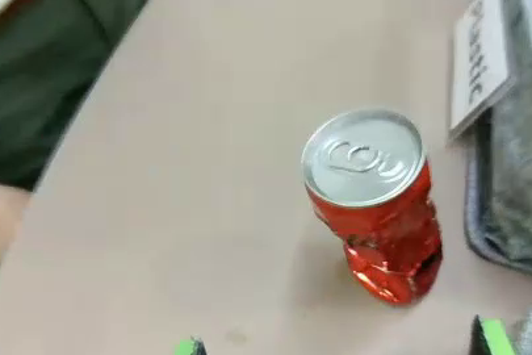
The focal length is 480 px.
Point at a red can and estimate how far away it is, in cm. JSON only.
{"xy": [377, 209], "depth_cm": 17.5}
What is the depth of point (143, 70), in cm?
39.2
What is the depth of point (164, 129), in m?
0.358
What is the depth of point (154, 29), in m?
0.416
